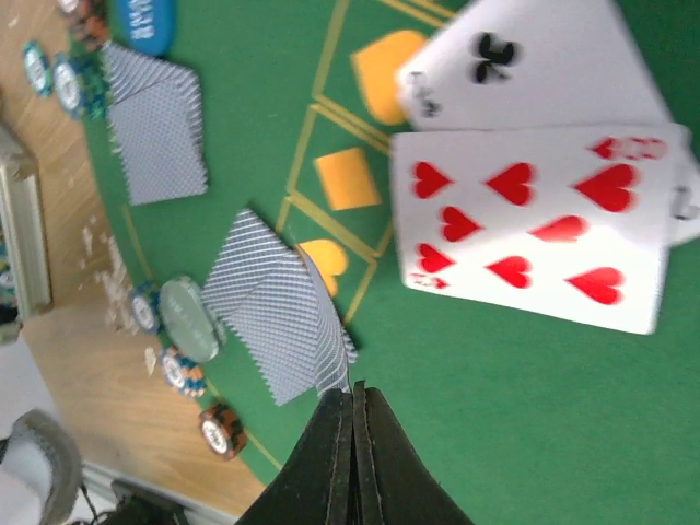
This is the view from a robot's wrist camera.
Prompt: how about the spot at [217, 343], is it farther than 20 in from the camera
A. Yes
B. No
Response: B

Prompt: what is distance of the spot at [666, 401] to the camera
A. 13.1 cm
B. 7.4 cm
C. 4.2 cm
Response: A

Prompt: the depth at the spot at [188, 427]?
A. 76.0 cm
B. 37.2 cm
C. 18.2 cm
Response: B

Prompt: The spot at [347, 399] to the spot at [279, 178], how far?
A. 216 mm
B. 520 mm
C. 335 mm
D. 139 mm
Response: D

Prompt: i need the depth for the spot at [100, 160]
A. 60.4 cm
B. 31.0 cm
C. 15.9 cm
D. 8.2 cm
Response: B

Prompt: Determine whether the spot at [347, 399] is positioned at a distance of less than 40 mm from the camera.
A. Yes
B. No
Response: B

